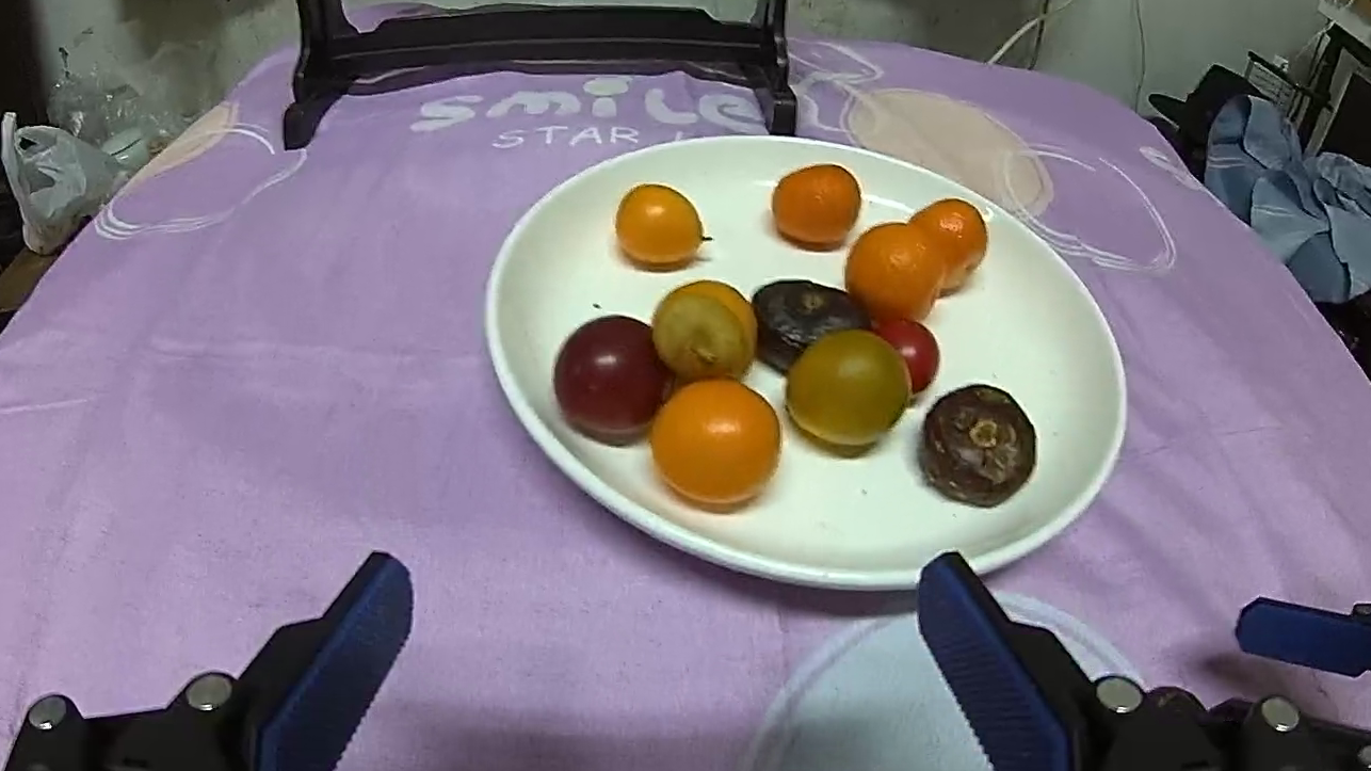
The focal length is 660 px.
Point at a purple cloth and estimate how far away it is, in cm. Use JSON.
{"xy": [244, 386], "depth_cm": 22.6}
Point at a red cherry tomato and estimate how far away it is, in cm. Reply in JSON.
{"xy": [914, 343], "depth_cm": 22.8}
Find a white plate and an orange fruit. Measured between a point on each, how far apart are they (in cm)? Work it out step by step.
White plate: pixel (860, 526), depth ≈ 20.0 cm
Orange fruit: pixel (718, 430), depth ≈ 18.7 cm
Offset across the image ≈ 5.8 cm
Depth offset = 20.0 - 18.7 = 1.3 cm
Straight-line distance = sqrt(offset across the image^2 + depth offset^2) = sqrt(5.8^2 + 1.3^2) = 5.9 cm
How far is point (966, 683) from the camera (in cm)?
8.8
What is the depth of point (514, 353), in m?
0.220
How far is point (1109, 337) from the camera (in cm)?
22.8
